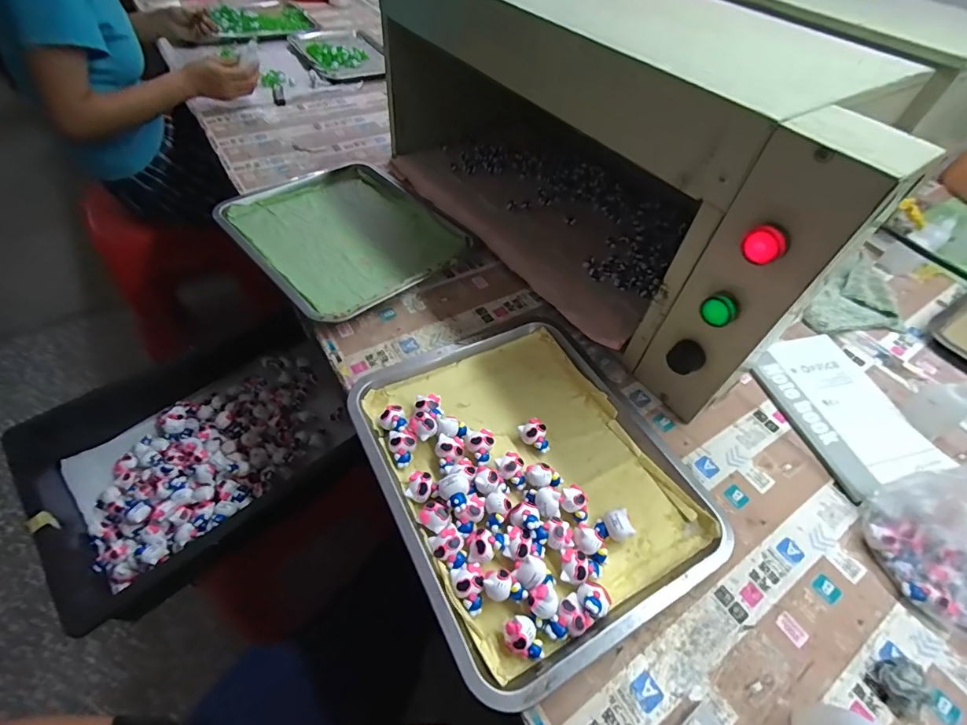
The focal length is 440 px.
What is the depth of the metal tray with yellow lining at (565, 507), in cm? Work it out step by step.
Opposite edges: (381, 369), (596, 661)
Physical size ≈ 34.5 cm
Size in pixels = √((596 − 381)² + (661 − 369)²) = 363 px
Distance = focal length × physical size / size in pixels = 440 × 34.5 / 363 = 41.8 cm
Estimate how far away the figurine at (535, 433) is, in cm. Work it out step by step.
Opposite edges: (538, 418), (538, 452)
Physical size ≈ 3.3 cm
Size in pixels = 452 − 418 = 34 px
Distance = focal length × physical size / size in pixels = 440 × 3.3 / 34 = 42.7 cm
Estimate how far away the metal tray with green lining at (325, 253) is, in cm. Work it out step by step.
Opposite edges: (215, 210), (467, 245)
Physical size ≈ 36.2 cm
Size in pixels = √((467 − 215)² + (245 − 210)²) = 254 px
Distance = focal length × physical size / size in pixels = 440 × 36.2 / 254 = 62.7 cm
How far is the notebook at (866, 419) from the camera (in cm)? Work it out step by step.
Opposite edges: (770, 346), (900, 477)
Physical size ≈ 21.0 cm
Size in pixels = √((900 − 770)² + (477 − 346)²) = 185 px
Distance = focal length × physical size / size in pixels = 440 × 21.0 / 185 = 49.9 cm
